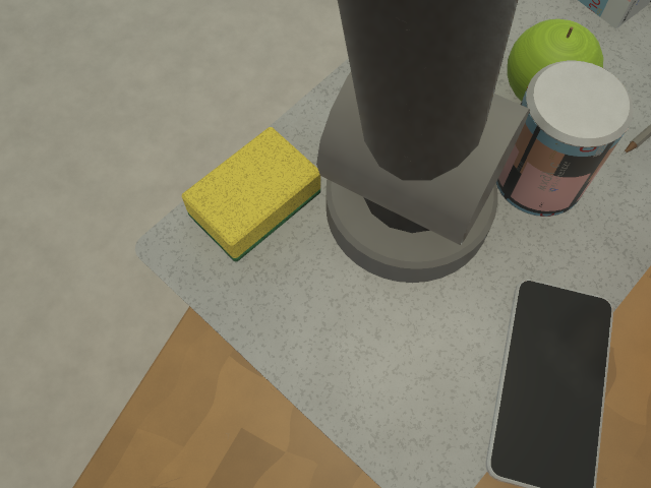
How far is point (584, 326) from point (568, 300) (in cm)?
2.3

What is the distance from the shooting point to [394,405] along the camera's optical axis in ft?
1.643

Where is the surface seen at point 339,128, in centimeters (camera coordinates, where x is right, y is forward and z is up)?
(0.9, 44.9, 7.5)

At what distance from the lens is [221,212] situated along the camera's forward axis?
53.0 centimetres

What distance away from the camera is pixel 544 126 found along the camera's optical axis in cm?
47.5

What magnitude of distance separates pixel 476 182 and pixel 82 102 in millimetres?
1350

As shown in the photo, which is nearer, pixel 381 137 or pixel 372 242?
pixel 381 137

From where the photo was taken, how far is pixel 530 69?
56.2cm

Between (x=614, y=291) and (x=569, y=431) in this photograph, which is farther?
(x=614, y=291)

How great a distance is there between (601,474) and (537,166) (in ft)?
0.727

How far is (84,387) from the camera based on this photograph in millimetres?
1297

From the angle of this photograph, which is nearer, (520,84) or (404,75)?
(404,75)

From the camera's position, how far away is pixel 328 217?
0.551m

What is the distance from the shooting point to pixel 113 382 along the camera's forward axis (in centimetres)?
130.2

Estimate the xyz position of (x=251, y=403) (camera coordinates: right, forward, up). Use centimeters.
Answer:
(-5.4, 50.4, -11.6)

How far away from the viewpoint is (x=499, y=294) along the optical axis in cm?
53.7

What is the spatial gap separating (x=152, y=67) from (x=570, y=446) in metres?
1.391
